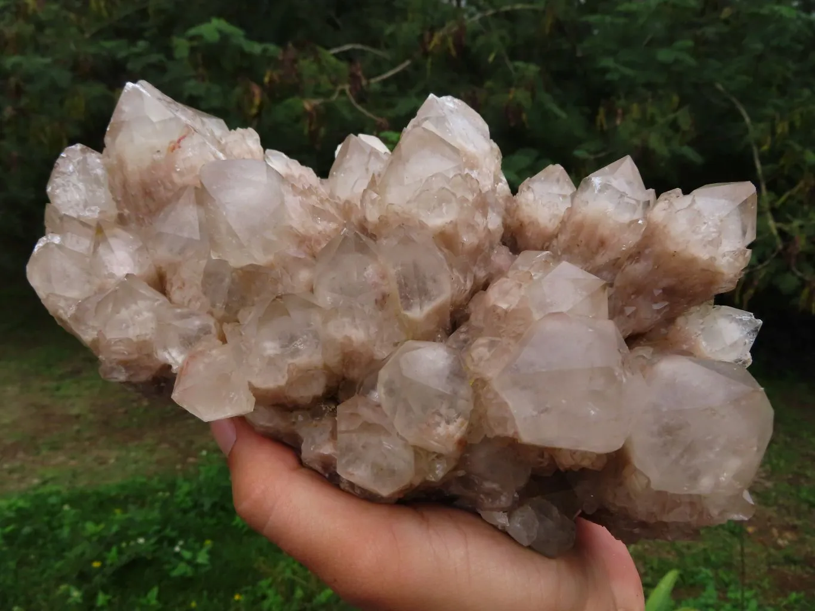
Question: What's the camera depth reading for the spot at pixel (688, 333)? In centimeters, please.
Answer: It's about 35.9 centimetres away.

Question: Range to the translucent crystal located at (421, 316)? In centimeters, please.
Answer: 32.8 centimetres from the camera.

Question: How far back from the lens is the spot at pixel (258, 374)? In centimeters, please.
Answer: 32.4 centimetres, roughly.

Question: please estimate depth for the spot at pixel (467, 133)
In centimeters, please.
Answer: 37.1 centimetres from the camera.

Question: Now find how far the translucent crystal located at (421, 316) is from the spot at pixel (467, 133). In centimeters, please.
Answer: It comes to 7.9 centimetres.

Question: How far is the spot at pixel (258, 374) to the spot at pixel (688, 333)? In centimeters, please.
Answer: Roughly 14.7 centimetres in a straight line.

